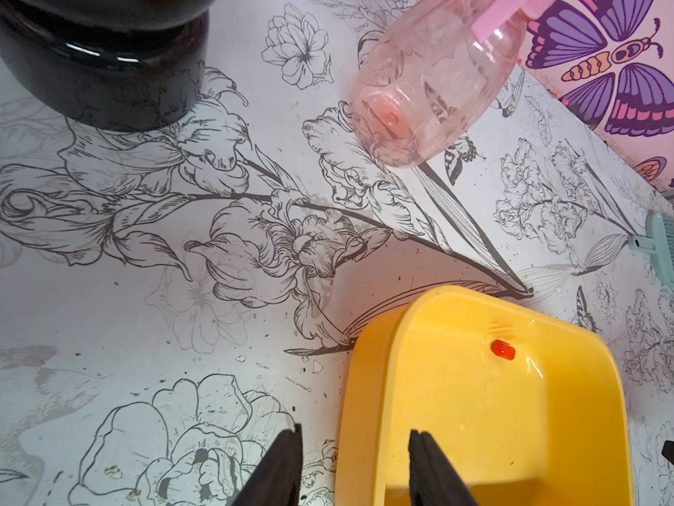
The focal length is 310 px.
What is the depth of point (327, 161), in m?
0.23
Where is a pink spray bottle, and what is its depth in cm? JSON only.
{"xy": [435, 72], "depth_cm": 18.5}
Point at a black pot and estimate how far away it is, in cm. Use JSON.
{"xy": [121, 82], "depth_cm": 13.9}
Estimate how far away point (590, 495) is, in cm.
25.6
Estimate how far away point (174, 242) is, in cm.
17.1
